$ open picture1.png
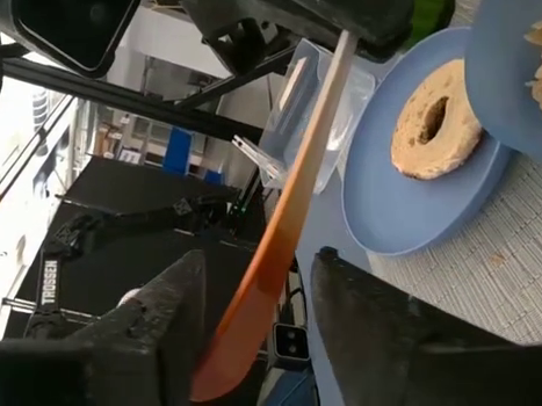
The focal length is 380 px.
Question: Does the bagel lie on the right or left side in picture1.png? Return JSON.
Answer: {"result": "right"}

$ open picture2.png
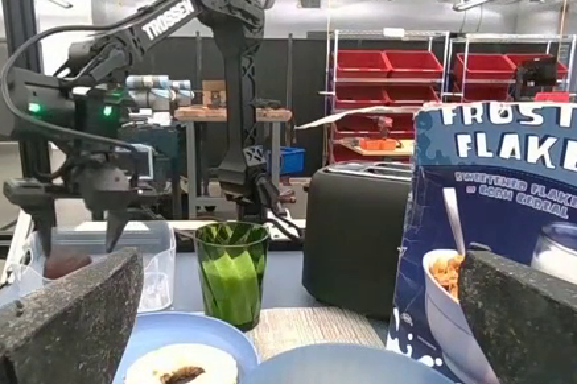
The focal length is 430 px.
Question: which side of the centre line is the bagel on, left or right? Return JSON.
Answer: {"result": "left"}

